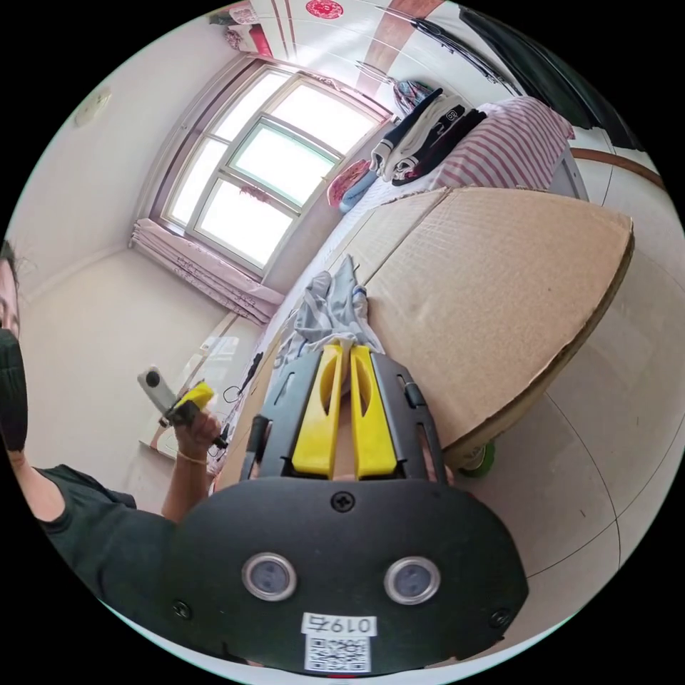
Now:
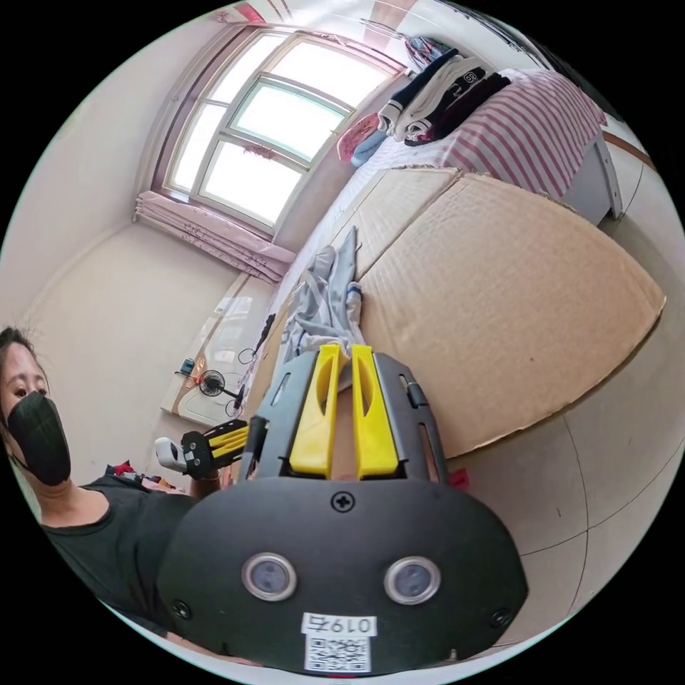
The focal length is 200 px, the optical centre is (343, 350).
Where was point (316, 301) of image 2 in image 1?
[314, 317]
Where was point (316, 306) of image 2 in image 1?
[315, 320]
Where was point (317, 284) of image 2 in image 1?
[315, 301]
